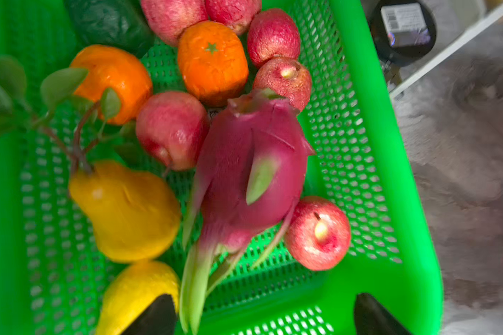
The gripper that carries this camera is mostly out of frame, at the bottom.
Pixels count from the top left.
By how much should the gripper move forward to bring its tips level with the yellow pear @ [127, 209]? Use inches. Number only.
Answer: 2.9
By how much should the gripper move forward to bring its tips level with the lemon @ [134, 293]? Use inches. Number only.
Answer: 2.3
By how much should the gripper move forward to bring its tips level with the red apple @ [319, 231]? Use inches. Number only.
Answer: 3.6
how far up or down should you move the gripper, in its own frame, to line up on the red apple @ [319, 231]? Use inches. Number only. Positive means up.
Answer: -1.5
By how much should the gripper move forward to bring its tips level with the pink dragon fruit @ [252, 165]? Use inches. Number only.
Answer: 3.3
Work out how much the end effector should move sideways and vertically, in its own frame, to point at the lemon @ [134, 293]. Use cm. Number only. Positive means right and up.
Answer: -9.4, -6.3
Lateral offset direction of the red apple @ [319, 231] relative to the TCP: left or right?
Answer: right
